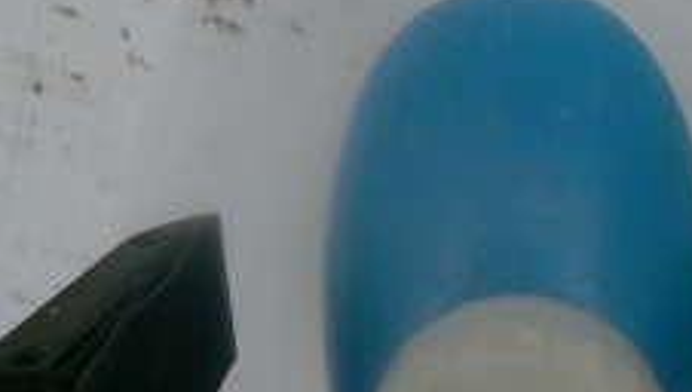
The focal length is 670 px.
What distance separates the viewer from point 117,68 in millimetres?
261

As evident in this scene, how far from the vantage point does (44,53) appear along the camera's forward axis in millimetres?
266

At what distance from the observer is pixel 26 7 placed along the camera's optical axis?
0.264m

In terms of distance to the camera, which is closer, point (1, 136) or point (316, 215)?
point (316, 215)

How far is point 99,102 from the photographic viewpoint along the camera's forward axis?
10.48 inches

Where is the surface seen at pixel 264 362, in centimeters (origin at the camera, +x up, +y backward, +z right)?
(-6.8, -27.6, -3.1)

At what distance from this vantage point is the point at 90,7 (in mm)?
258

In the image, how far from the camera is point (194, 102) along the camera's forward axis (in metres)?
0.257

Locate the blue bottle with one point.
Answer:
(522, 212)

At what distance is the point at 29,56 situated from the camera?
0.268 meters

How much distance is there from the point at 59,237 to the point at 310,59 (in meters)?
0.126

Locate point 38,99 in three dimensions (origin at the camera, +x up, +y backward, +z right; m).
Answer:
(0.036, -0.272, -0.114)

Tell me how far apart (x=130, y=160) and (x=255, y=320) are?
7.8 centimetres

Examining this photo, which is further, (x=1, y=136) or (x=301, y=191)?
(x=1, y=136)

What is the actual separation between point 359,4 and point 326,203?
0.241 ft

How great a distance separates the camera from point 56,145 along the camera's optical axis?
0.901 ft

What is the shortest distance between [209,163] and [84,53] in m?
0.060
